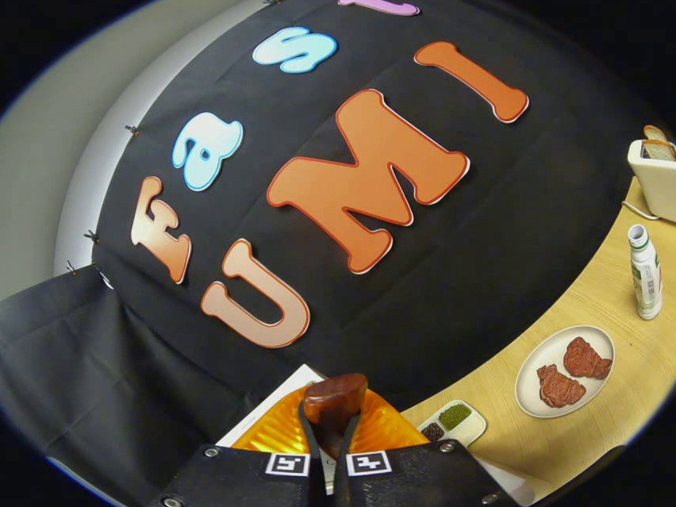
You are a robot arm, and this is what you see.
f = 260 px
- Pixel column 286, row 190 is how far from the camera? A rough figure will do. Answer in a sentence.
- The estimated depth of pixel column 286, row 190 from the camera is 53 centimetres.
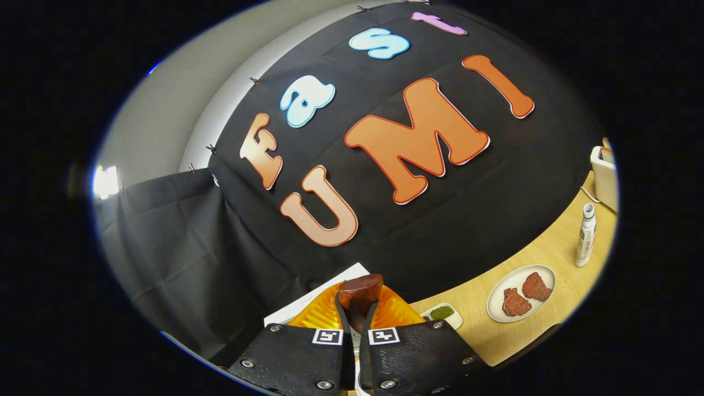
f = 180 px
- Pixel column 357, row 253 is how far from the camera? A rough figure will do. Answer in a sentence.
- The estimated depth of pixel column 357, row 253 from the camera is 66 centimetres.
